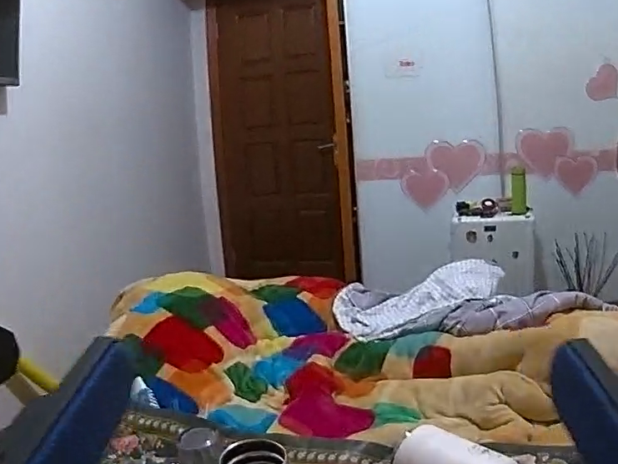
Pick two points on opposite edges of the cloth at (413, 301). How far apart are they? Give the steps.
Real size ~ 45.6 cm
Endpoints: (334, 319), (497, 284)
Size in the image = sqrt((497 - 334)**2 + (319 - 284)**2) = 167 px
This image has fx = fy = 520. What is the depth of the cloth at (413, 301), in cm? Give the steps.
Depth = focal length * real size / size in the image = 520 * 45.6 / 167 = 142.0 cm
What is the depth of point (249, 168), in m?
3.257
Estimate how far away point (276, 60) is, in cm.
313.2
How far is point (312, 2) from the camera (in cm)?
304.1
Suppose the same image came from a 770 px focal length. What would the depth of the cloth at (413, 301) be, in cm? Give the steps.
Depth = focal length * real size / size in the image = 770 * 45.6 / 167 = 210.3 cm
